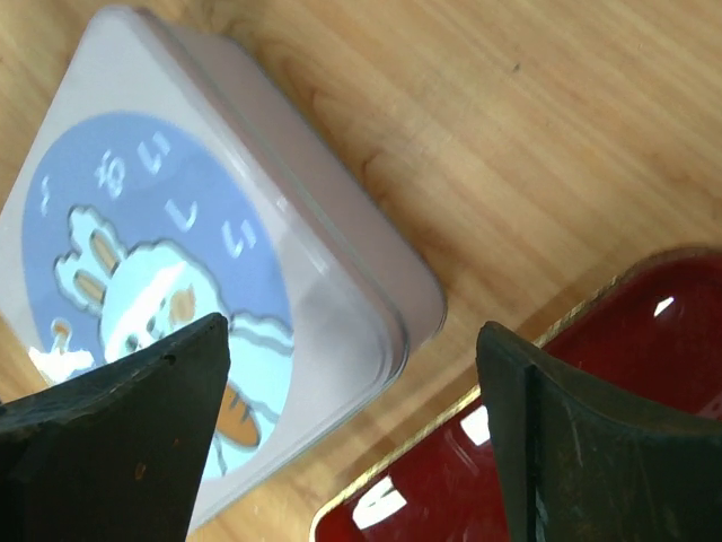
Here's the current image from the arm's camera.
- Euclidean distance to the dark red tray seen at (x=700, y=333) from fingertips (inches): 4.9
